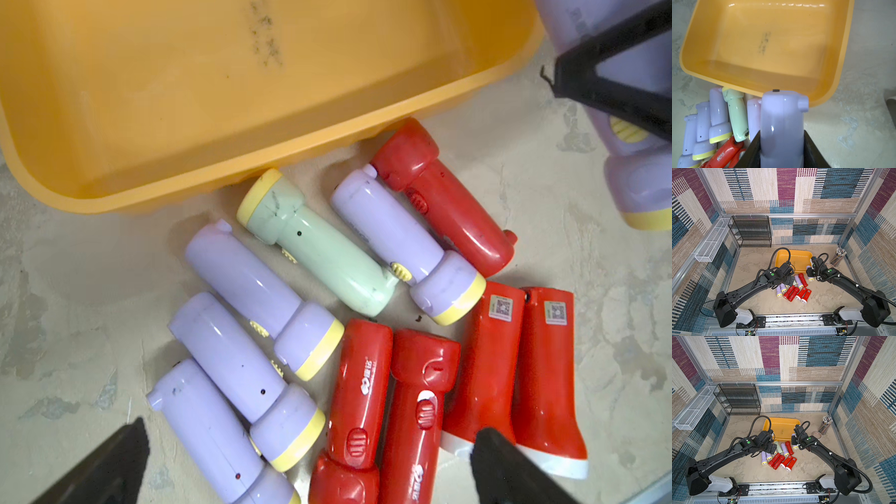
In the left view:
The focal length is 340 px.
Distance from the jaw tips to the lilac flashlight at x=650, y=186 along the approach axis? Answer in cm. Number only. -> 7.8
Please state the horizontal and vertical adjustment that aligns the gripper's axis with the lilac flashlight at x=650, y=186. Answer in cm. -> 14.4 right, 4.8 up
